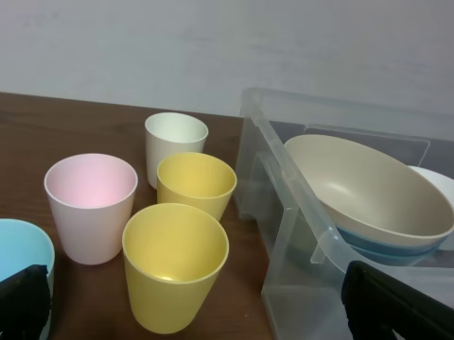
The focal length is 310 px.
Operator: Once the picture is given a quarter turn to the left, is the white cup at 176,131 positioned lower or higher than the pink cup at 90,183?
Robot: higher
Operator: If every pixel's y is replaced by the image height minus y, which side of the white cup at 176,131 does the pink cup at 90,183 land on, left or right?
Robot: left
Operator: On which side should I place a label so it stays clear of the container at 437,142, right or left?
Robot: left
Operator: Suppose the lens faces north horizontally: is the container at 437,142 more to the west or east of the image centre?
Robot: east
